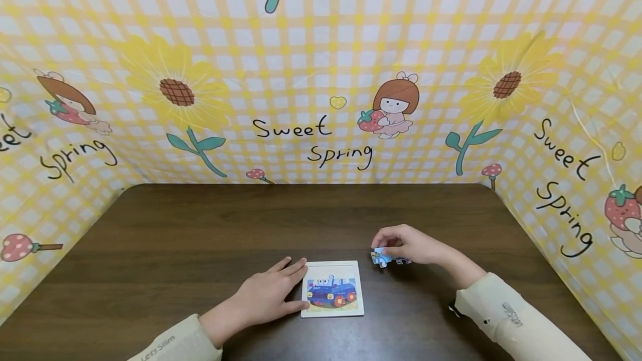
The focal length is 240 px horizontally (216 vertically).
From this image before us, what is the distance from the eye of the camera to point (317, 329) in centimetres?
40.7

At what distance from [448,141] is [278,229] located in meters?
0.458

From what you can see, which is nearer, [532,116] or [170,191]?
[532,116]

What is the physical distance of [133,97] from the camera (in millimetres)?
466

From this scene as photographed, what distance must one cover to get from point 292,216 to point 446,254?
0.342 m

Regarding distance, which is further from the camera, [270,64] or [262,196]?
[262,196]

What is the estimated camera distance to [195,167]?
612 mm

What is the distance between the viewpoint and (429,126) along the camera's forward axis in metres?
0.541

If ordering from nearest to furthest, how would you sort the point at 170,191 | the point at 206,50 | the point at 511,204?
the point at 206,50
the point at 511,204
the point at 170,191

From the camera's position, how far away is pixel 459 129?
555 mm

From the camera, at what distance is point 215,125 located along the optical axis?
0.499 meters

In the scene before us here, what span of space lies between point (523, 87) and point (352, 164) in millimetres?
396

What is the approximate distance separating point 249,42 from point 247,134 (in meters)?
0.199

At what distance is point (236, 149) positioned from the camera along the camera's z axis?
1.819 ft

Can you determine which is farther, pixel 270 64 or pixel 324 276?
pixel 324 276

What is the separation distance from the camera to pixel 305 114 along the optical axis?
1.630 feet

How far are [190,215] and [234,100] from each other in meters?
0.344

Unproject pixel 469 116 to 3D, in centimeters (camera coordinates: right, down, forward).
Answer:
(29.9, -15.4, 52.8)

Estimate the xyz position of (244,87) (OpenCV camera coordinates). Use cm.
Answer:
(-15.3, -18.2, 43.2)

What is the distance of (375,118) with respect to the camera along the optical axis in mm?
522

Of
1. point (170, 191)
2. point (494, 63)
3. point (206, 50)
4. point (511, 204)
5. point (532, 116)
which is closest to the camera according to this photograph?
point (206, 50)

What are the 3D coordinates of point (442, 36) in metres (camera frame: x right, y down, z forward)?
(0.183, -0.263, 0.402)

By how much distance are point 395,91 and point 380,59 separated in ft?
0.254
